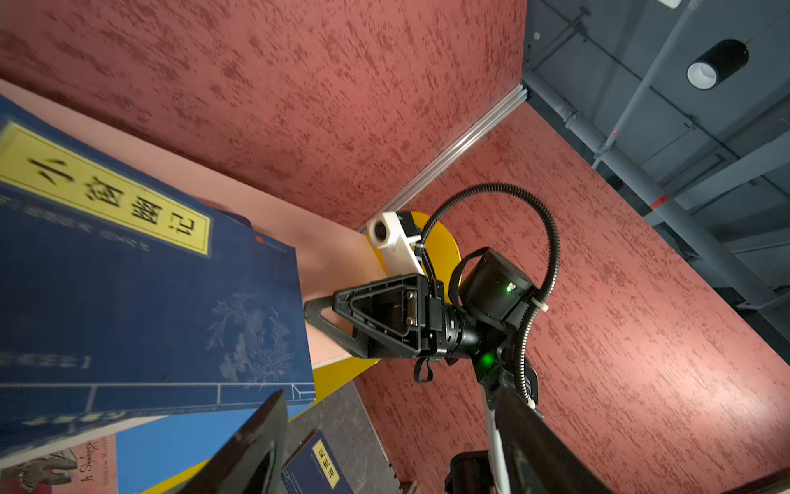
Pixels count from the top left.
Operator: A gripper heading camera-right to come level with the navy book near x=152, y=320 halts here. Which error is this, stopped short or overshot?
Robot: Overshot.
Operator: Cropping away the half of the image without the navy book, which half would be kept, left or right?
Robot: Left.
